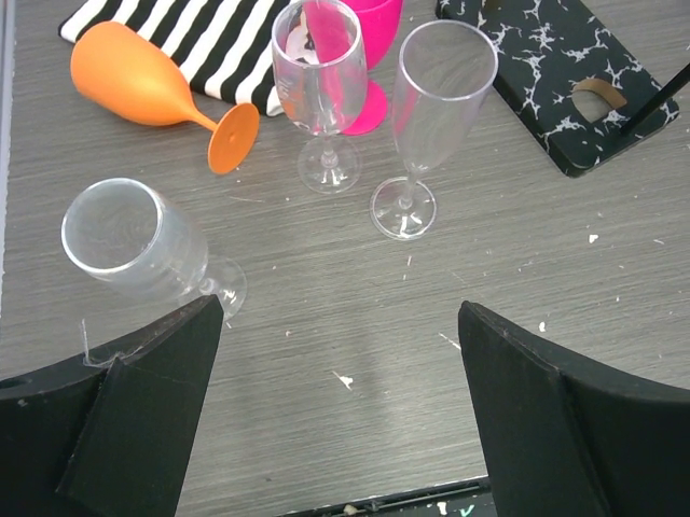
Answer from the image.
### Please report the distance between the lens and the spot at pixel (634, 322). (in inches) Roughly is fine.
15

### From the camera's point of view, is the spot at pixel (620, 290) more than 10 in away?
Yes.

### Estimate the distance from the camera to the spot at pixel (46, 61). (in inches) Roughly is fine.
19

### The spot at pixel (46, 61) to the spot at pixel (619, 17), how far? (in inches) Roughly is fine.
26

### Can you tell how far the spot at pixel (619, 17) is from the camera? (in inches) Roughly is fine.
19

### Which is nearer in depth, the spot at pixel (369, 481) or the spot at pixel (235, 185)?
spot at pixel (369, 481)

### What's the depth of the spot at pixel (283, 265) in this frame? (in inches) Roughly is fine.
16

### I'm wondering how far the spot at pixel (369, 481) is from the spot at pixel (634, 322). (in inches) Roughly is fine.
11

